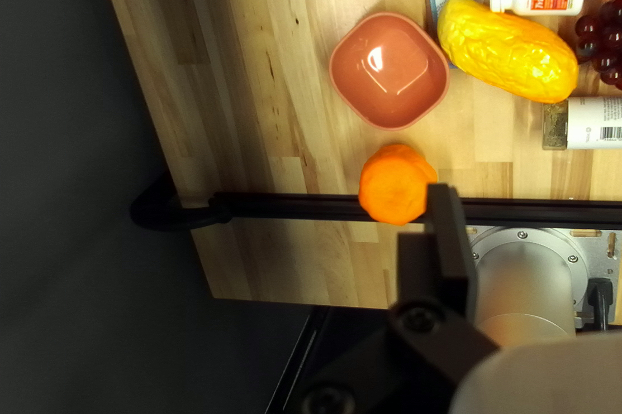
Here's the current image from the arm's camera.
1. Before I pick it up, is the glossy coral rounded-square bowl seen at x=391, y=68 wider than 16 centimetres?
nope
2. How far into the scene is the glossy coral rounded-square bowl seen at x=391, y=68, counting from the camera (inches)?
20.4 inches
